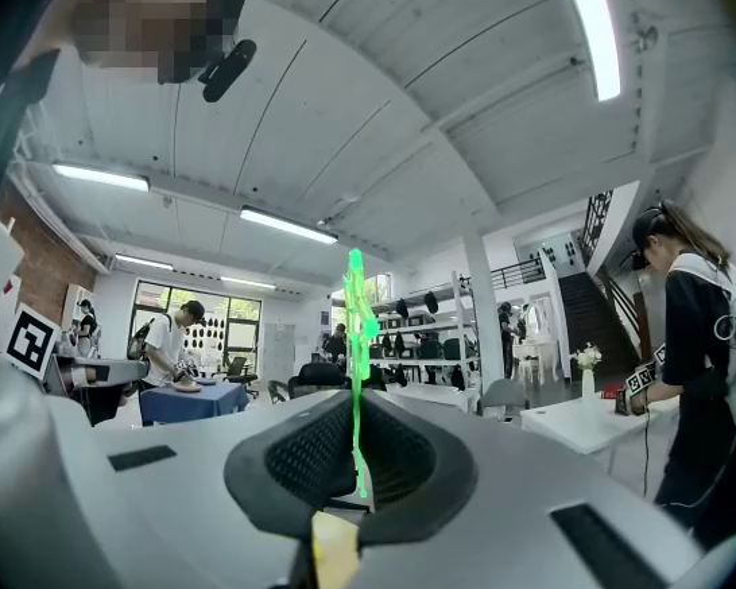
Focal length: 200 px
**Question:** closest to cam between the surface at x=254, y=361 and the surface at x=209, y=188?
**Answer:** The surface at x=209, y=188 is closest.

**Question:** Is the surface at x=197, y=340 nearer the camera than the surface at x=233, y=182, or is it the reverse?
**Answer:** Closer: the surface at x=233, y=182

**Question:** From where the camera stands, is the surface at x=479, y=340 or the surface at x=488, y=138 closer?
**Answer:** That would be the surface at x=488, y=138.

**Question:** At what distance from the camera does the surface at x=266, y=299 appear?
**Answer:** Roughly 525 centimeters.

